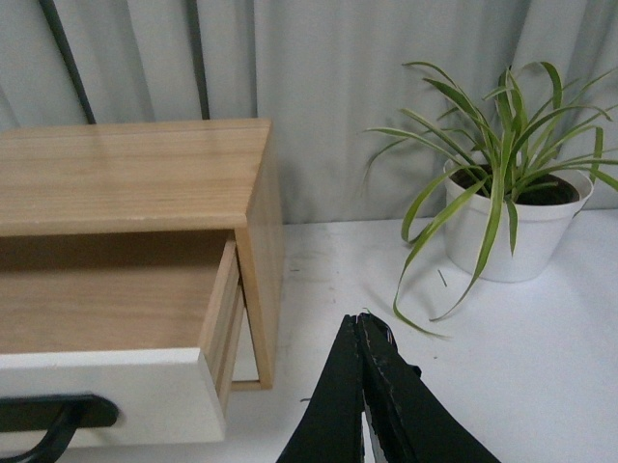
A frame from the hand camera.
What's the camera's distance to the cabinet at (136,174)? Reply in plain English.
That's 34.9 centimetres.

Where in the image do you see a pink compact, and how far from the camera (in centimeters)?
I can't see the pink compact here.

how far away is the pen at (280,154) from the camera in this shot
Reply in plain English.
I can't spot any pen.

